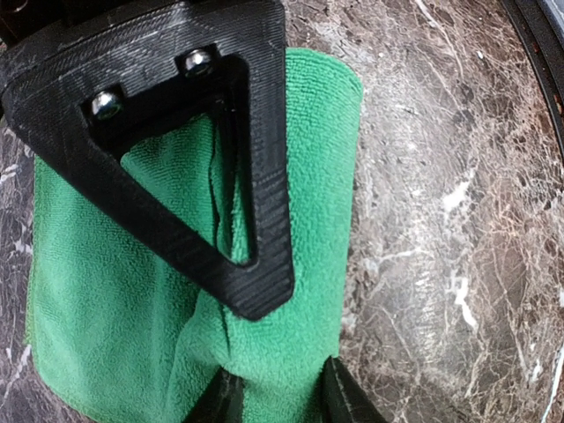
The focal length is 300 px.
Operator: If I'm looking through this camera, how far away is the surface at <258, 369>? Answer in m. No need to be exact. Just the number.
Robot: 0.08
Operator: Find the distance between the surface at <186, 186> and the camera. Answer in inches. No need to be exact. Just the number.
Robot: 4
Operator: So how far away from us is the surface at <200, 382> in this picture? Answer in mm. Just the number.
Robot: 87
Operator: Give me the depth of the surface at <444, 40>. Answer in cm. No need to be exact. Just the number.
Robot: 13
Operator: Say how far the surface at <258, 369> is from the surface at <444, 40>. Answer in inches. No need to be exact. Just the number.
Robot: 7
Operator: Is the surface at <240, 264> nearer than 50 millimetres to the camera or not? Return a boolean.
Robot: false
